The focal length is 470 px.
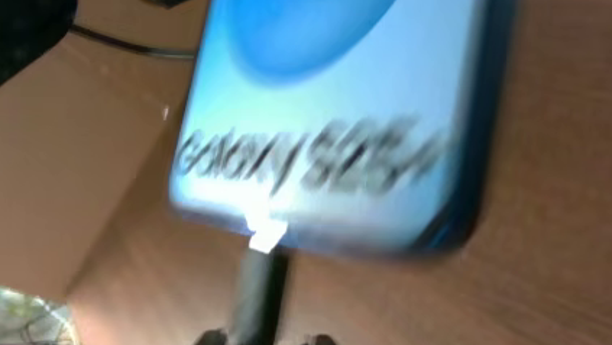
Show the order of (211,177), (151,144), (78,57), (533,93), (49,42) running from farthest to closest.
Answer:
(151,144)
(78,57)
(533,93)
(49,42)
(211,177)

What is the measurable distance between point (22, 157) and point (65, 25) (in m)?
0.628

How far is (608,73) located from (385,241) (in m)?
0.401

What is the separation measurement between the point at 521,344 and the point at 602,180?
0.131 meters

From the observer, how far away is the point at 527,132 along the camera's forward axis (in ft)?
1.325

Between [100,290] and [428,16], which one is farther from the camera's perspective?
[100,290]

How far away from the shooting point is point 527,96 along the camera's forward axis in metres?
0.419

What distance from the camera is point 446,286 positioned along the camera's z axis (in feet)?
1.276

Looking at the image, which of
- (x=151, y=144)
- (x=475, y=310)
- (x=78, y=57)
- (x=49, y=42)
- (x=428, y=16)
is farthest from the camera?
(x=151, y=144)

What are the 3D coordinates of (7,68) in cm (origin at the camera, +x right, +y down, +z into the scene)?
(-12.1, -4.2, 18.2)

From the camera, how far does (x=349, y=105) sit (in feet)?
0.240

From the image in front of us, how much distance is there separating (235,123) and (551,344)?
1.053 feet

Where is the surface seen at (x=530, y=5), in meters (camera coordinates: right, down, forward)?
(0.209, -0.157, 0.459)

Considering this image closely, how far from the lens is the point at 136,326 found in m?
0.630

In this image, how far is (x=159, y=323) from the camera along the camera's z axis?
60.1 cm

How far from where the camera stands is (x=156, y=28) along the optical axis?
2.486 feet

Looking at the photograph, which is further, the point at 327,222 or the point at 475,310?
the point at 475,310

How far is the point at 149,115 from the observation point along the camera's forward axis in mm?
796

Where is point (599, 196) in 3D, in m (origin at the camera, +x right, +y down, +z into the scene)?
(0.208, 0.017, 0.349)

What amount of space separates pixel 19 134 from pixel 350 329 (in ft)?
1.938

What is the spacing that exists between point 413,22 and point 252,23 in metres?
0.039

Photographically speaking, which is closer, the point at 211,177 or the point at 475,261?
the point at 211,177

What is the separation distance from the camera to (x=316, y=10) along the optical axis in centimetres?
8.4
